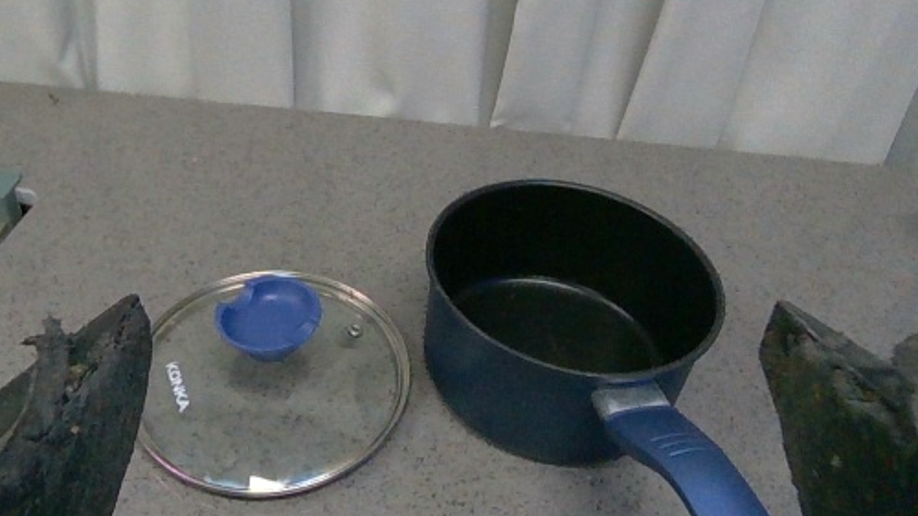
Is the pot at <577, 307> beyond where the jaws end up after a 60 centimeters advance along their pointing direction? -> nope
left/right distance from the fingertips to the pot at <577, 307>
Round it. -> right 0.13 meters
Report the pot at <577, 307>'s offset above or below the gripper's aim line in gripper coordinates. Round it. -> down 0.26 meters
